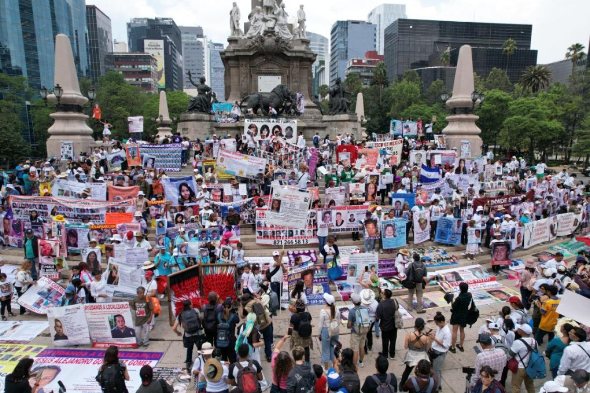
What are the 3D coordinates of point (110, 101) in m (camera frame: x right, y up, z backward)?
(-28.37, 14.58, -59.56)

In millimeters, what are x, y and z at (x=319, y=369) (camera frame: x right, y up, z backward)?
(341, -2382, -5336)

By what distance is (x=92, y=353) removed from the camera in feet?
26.5

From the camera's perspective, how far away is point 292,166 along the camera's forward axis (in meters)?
17.8

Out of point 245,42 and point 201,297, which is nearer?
point 201,297

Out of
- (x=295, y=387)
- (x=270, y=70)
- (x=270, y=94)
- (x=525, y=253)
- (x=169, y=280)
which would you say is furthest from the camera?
(x=270, y=70)

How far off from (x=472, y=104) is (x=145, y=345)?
2605 centimetres

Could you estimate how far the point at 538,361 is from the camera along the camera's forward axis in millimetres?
6008

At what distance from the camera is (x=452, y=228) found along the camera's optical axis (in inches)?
515

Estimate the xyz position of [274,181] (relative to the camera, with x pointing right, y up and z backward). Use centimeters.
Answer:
(-78, 58, -1459)

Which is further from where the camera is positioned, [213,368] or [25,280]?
[25,280]

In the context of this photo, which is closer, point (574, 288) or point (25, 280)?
point (574, 288)

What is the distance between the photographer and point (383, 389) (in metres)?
5.16

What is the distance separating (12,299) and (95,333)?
3.72 meters

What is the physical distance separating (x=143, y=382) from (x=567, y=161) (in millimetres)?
63208

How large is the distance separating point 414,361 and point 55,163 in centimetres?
2051

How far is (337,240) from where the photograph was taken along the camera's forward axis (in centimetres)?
1324

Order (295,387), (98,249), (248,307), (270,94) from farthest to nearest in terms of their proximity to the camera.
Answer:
(270,94) → (98,249) → (248,307) → (295,387)

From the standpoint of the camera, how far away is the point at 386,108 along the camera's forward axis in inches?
2773

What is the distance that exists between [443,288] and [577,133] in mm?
46496

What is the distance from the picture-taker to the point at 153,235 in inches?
530

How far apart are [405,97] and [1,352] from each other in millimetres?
66660

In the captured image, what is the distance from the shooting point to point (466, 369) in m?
6.06
